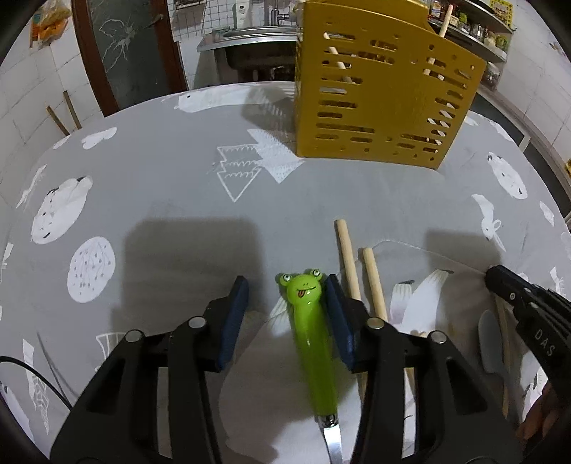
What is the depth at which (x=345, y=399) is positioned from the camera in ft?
0.282

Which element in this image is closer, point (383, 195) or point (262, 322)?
point (262, 322)

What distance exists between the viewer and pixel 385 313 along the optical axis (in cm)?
10.8

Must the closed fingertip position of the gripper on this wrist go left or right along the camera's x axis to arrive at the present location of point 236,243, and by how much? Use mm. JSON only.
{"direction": "left", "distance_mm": 30}

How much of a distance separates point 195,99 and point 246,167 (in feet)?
0.523

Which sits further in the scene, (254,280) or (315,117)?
(315,117)

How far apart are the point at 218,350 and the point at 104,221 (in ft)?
0.528

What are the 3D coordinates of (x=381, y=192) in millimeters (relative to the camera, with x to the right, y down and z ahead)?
(75, -27, 160)

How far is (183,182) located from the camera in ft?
0.531

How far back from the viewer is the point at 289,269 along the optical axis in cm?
12.7

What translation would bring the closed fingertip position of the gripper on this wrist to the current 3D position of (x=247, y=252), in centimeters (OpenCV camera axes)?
(-2.3, -2.0, 0.2)

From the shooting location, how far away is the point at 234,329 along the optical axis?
8.2 cm

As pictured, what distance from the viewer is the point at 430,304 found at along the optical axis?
0.367 feet

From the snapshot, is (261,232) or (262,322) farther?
(261,232)

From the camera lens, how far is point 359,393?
87 millimetres

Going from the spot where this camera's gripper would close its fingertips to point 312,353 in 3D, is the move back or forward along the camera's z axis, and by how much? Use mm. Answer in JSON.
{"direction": "back", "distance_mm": 36}

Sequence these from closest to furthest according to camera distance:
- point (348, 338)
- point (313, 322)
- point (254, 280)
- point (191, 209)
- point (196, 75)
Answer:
point (348, 338), point (313, 322), point (254, 280), point (191, 209), point (196, 75)

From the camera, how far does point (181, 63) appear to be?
3.098 ft

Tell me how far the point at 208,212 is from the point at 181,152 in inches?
3.25

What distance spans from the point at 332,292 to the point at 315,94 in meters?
0.128

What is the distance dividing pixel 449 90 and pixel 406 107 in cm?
4.6

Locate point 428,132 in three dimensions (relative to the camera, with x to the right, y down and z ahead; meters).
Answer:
(0.125, -0.083, 0.149)

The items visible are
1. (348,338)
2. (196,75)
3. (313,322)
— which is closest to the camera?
(348,338)

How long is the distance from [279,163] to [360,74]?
0.310ft

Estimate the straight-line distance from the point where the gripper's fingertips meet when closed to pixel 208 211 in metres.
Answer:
0.072

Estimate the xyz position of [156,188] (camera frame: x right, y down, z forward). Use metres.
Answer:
(-0.108, -0.033, 0.159)

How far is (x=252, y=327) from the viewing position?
0.358 ft
